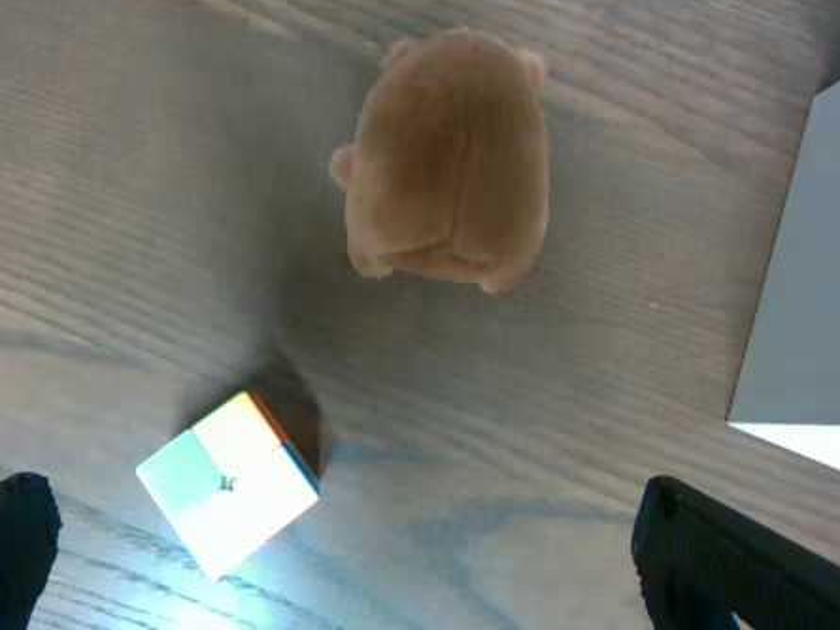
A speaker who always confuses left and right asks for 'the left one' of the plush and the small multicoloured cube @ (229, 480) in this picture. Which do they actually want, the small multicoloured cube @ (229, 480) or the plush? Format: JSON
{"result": "the plush"}

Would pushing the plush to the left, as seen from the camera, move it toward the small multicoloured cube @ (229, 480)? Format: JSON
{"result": "yes"}

